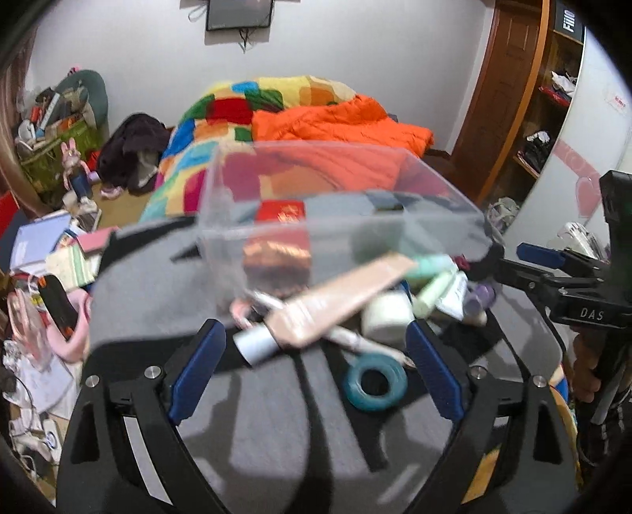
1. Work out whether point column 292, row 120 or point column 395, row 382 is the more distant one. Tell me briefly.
Point column 292, row 120 lies farther out.
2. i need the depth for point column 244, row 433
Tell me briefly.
The camera is 11.6 cm from point column 244, row 433.
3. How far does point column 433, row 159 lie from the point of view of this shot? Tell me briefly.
Roughly 215.4 cm.
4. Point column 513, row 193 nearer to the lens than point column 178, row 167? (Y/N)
N
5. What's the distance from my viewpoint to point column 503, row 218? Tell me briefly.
Depth: 122.1 cm.
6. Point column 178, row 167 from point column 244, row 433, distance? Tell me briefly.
About 63.8 cm, straight-line.
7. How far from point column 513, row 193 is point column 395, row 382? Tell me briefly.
~184.3 cm
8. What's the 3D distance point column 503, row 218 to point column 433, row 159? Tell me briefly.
Roughly 119.4 cm in a straight line.
